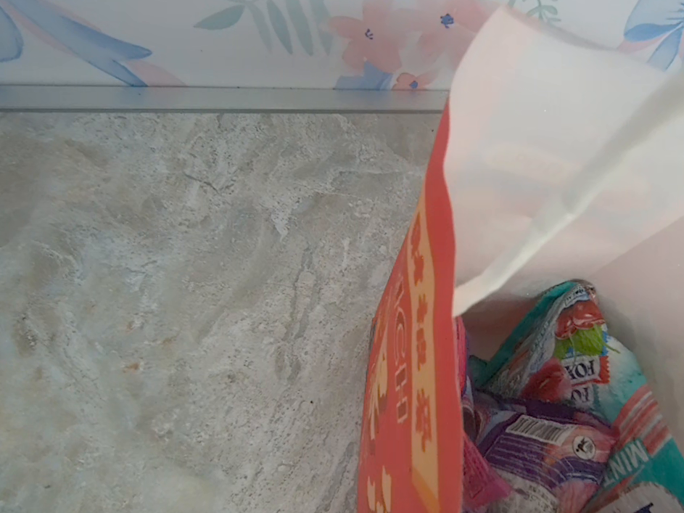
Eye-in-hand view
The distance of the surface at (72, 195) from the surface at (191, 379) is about 16.3 centimeters.
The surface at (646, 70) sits 11.9 centimeters from the camera.
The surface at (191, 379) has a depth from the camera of 36.6 centimeters.
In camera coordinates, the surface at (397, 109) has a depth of 46.1 centimeters.
